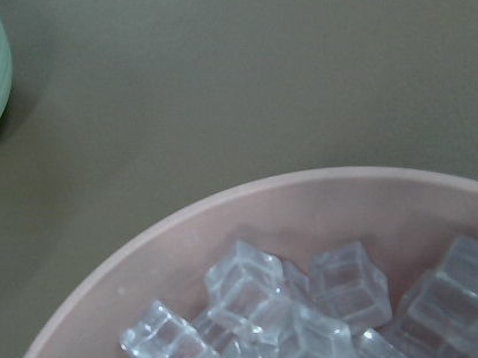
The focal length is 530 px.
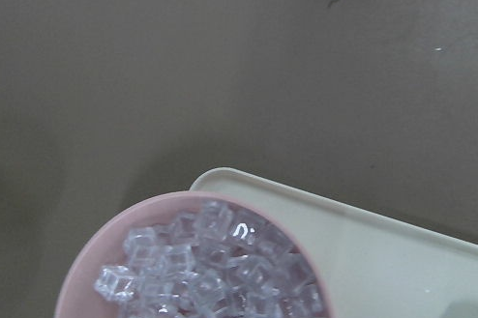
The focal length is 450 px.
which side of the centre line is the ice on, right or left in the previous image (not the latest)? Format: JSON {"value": "right"}
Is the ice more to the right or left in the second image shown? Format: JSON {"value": "left"}
